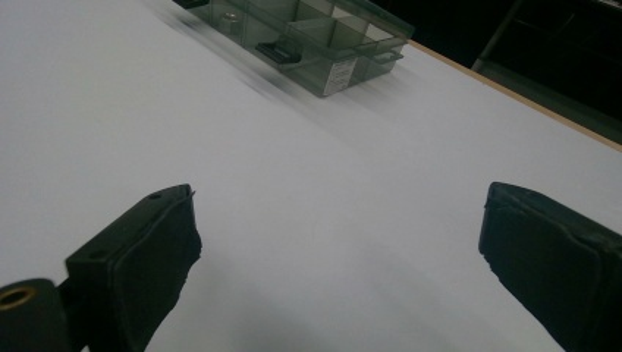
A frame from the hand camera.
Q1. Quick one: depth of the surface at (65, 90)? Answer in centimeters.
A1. 19.1 cm.

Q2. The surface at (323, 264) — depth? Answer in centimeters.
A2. 14.9 cm.

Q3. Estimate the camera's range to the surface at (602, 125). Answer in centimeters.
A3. 137.5 cm.

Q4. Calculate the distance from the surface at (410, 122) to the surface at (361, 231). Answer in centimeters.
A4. 13.9 cm.

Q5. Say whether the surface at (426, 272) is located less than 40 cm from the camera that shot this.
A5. Yes.

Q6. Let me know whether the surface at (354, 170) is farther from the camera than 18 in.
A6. No.

